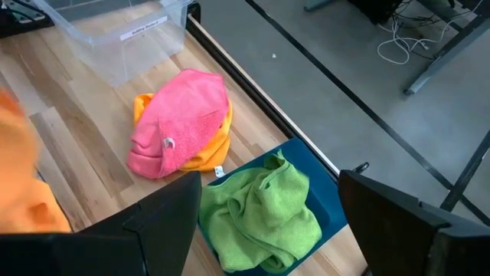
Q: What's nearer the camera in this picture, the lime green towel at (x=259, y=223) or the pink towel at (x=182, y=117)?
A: The lime green towel.
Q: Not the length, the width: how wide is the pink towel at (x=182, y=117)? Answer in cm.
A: 14.5 cm.
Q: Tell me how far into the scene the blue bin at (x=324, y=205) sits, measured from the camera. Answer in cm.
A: 48.5 cm.
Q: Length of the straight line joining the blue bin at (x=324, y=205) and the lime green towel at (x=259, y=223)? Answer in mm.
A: 165 mm.
